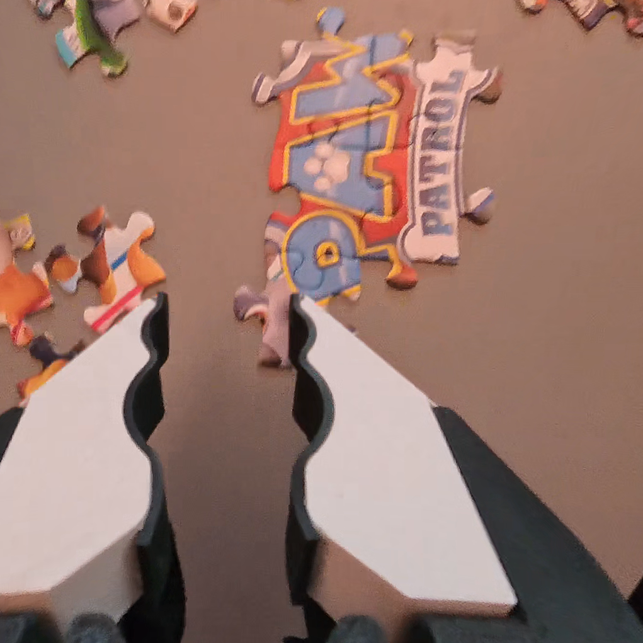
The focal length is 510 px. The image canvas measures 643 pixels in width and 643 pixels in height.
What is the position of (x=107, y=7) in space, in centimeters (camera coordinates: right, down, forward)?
(-8.3, -11.8, 18.9)

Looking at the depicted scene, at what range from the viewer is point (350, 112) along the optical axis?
0.616 feet

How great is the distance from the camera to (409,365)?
0.596 feet

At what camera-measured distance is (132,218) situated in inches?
7.21

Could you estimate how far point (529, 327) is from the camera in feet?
0.60

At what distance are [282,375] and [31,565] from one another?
0.408 ft

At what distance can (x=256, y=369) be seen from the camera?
0.591 ft

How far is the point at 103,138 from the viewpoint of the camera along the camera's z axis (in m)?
0.19

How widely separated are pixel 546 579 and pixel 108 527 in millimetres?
58

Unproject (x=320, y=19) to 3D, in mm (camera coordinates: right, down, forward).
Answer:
(-3, -106, 190)

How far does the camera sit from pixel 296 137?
0.19 metres

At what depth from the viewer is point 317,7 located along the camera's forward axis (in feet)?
0.63

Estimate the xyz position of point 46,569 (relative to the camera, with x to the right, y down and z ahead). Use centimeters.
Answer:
(-3.5, 3.2, 5.8)

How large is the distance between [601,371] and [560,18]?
117mm

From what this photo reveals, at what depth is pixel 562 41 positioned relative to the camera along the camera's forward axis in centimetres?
19.1

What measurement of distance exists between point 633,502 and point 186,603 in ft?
0.50
